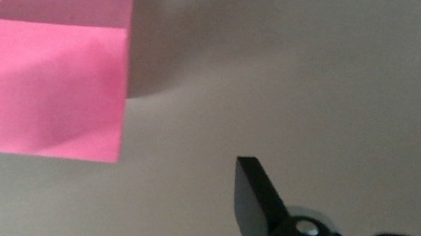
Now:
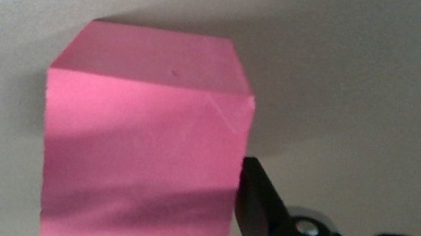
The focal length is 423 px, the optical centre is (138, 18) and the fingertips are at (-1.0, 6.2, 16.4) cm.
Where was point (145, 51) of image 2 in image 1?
[56, 6]
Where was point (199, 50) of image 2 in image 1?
[99, 3]
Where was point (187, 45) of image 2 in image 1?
[91, 0]
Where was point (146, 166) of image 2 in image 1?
[52, 87]
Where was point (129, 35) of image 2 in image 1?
out of view
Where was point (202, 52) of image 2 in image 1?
[101, 4]
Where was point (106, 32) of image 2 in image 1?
out of view
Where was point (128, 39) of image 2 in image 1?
out of view
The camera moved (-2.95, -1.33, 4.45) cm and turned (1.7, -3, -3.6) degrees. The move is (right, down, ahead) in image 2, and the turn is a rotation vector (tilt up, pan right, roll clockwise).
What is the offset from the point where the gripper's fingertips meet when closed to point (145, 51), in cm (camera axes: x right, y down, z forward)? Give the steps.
Match in image 1: (56, 6)
Lens distortion: small
Corrected for the turn = (56, 6) rotated by (-1.7, 3, 3.6) degrees = (79, 14)
Shift in x = 79 - 145 = -66 px
Pixels from centre = 79 - 138 = -59 px
Depth = (focal length * move right - pixels from centre * move ahead) / shift = (423 * (-2.95) - (-59) * 4.45) / (-66) = (-1247.85 - (-262.55)) / (-66) = -985.3 / (-66) = 14.9 cm
Right of the camera = (x - centre x) * depth / focal length = (145 - 138) * 14.9 / 423 = 0.2 cm
Down from the camera = (y - centre y) * depth / focal length = (51 - 18) * 14.9 / 423 = 1.2 cm
Offset = (right, down, depth) - fingertips = (0.2, 1.2, 14.9) - (-1.0, 6.2, 16.4) = (1.2, -5.0, -1.5) cm
Between the fingers? no
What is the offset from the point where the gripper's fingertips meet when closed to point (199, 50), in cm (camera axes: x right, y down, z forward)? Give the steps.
Match in image 1: (99, 3)
Lens distortion: small
Corrected for the turn = (99, 3) rotated by (-1.7, 3, 3.6) degrees = (122, 14)
Shift in x = 122 - 199 = -77 px
Pixels from centre = 122 - 138 = -16 px
Depth = (focal length * move right - pixels from centre * move ahead) / shift = (423 * (-2.95) - (-16) * 4.45) / (-77) = (-1247.85 - (-71.2)) / (-77) = -1176.65 / (-77) = 15.3 cm
Right of the camera = (x - centre x) * depth / focal length = (199 - 138) * 15.3 / 423 = 2.2 cm
Down from the camera = (y - centre y) * depth / focal length = (50 - 18) * 15.3 / 423 = 1.2 cm
Offset = (right, down, depth) - fingertips = (2.2, 1.2, 15.3) - (-1.0, 6.2, 16.4) = (3.2, -5.0, -1.1) cm
Between the fingers? no
